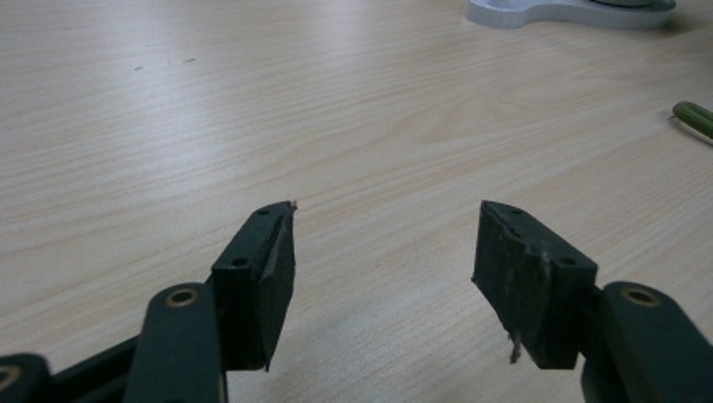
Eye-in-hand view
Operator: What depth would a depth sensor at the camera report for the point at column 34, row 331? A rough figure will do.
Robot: 12 centimetres
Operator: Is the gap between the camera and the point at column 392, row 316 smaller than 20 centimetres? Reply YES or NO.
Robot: YES
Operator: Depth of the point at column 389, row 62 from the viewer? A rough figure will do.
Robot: 28 centimetres
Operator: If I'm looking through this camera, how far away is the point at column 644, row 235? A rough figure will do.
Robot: 16 centimetres
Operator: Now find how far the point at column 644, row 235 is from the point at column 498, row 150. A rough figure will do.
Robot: 8 centimetres
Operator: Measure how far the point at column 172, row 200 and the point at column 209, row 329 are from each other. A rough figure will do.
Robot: 12 centimetres
